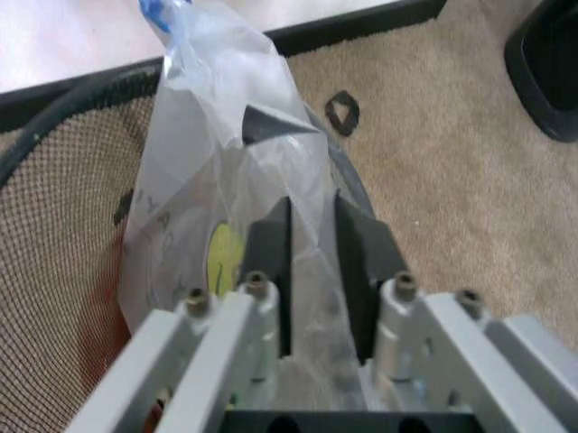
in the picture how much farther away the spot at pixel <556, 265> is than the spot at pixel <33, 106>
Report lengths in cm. 12.8
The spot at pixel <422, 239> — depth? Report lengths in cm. 49.6
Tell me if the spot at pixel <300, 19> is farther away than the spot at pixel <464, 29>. no
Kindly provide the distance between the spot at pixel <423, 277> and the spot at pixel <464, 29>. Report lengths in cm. 46.1
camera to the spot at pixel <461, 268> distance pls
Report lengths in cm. 48.9
